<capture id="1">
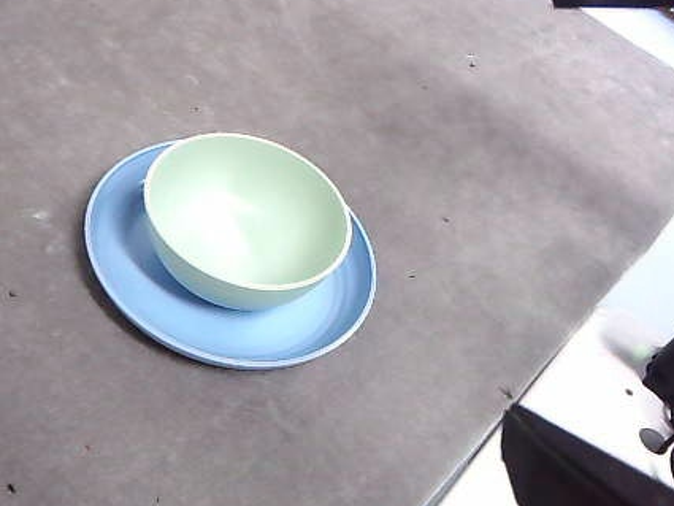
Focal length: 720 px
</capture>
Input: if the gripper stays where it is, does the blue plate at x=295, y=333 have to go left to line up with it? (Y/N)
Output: Y
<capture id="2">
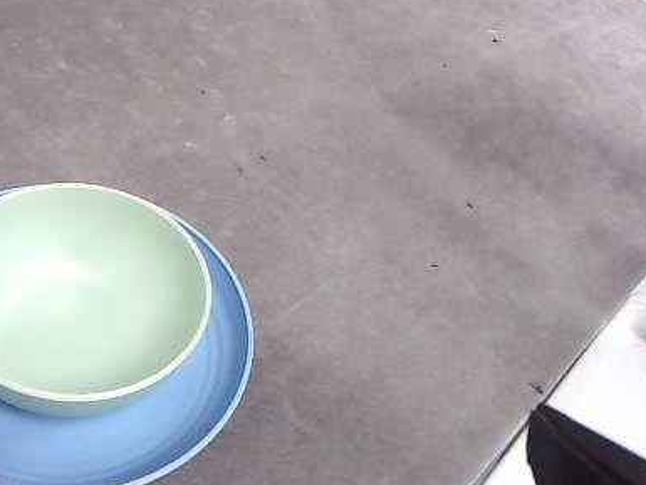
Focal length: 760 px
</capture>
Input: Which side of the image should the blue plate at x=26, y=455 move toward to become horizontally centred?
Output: right
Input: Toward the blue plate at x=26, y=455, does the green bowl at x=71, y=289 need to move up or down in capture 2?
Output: down
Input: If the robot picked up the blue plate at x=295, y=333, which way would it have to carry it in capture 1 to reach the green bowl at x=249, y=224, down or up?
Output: up
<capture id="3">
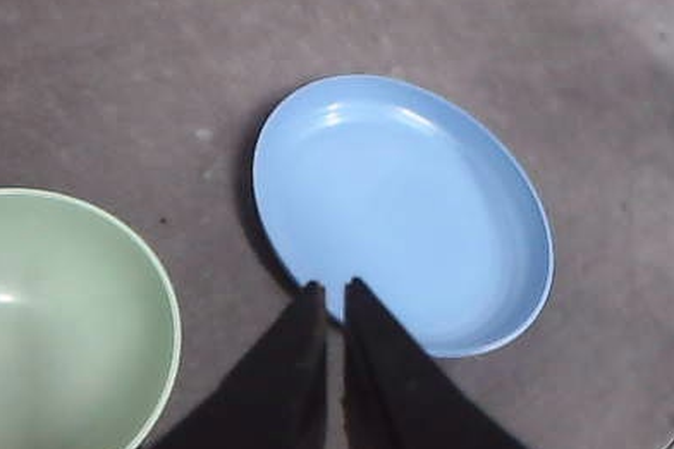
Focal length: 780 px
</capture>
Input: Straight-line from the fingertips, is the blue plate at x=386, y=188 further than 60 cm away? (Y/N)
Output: N
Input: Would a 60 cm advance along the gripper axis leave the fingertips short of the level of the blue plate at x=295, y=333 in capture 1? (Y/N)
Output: N
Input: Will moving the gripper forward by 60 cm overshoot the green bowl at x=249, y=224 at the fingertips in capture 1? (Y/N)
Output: Y
